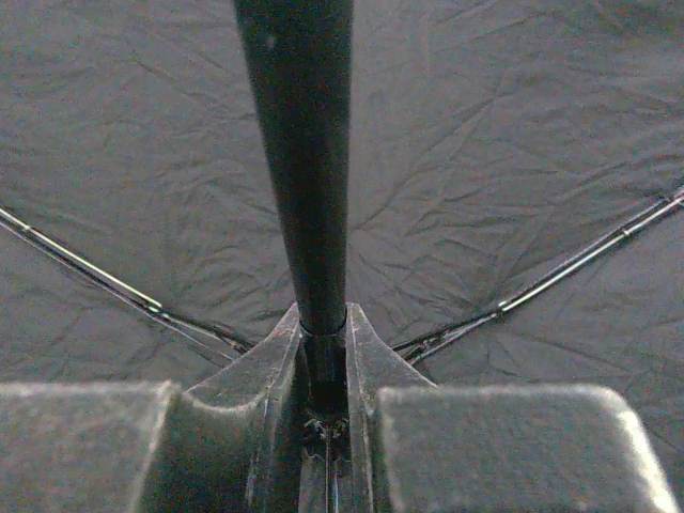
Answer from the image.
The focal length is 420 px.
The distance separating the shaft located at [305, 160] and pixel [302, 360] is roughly 6.3 cm.
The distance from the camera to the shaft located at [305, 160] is 6.1 cm.
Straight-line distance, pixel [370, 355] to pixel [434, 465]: 6.6 cm.
